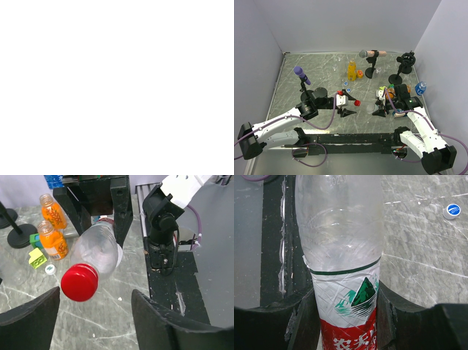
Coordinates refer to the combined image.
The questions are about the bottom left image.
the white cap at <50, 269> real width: 1.2 inches
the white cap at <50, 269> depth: 18.3 inches
